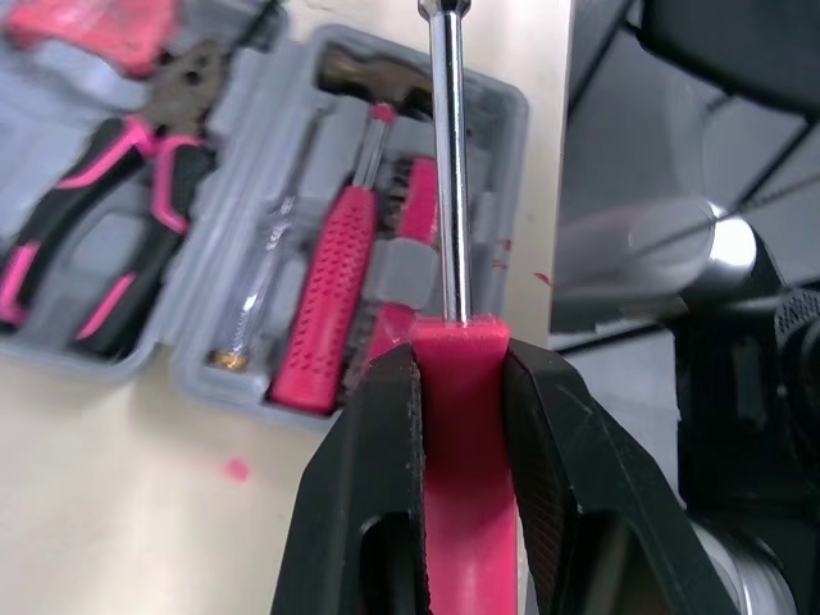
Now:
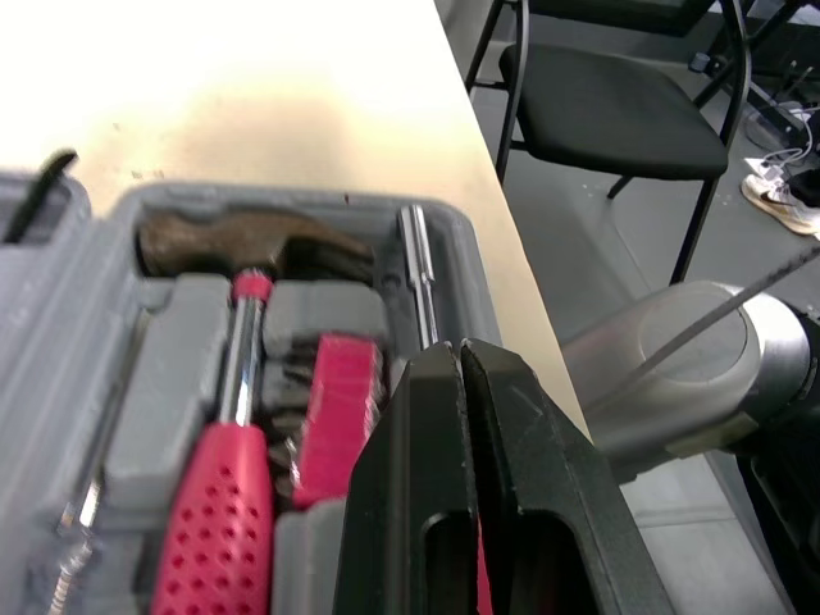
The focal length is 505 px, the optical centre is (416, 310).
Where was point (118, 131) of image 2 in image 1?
out of view
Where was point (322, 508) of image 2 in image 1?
[399, 240]
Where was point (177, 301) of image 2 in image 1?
[340, 111]
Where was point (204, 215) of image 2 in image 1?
[362, 56]
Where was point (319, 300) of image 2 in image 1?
[420, 133]
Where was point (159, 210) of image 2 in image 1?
[335, 45]
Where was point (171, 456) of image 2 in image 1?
[329, 194]
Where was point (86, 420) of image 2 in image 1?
[288, 164]
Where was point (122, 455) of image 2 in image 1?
[306, 186]
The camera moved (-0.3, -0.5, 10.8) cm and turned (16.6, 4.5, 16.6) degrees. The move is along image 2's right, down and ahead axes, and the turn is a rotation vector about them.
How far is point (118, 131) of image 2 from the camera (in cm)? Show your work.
In image 1: out of view, so can't triangulate
Estimated depth ≈ 21.2 cm
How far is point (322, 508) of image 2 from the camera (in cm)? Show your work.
In image 1: (399, 240)
Lens distortion: small
Corrected for the turn = (399, 240) rotated by (-16.6, -4.5, -16.6) degrees = (361, 399)
Disparity in y = 399 - 508 = -109 px
Pixels from centre = 399 - 310 = 89 px
Depth = (focal length × move down - pixels from centre × move ahead) / disparity = (505 × (-0.5) - 89 × 10.8) / (-109) = (-252.5 - 961.2) / (-109) = -1213.7 / (-109) = 11.1 cm
